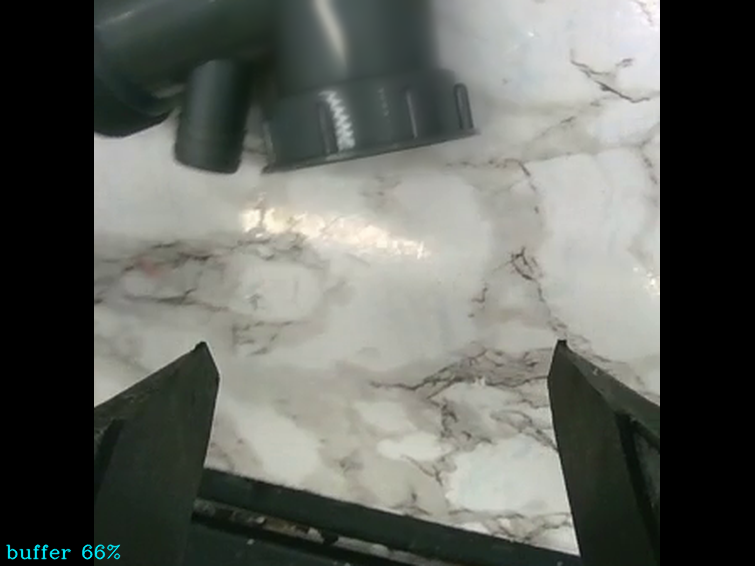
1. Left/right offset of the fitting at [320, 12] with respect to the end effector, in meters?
left 0.017 metres
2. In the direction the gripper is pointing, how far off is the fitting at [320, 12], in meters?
0.091 metres
